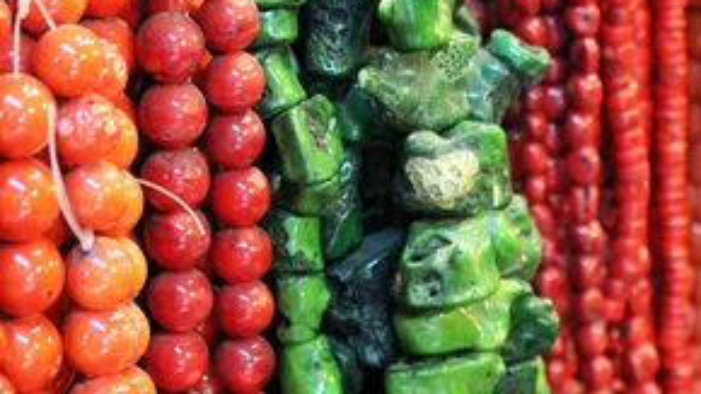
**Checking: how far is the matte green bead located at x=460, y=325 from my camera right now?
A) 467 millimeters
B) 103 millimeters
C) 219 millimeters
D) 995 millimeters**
A

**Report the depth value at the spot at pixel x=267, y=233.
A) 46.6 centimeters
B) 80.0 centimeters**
A

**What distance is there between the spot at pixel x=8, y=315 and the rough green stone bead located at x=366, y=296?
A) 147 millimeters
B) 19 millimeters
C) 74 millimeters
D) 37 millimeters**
C

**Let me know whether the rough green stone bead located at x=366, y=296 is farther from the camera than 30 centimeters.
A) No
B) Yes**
B

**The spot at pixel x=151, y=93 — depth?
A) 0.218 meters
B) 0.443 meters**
B

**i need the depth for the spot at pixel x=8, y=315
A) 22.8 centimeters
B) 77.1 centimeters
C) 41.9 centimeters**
C

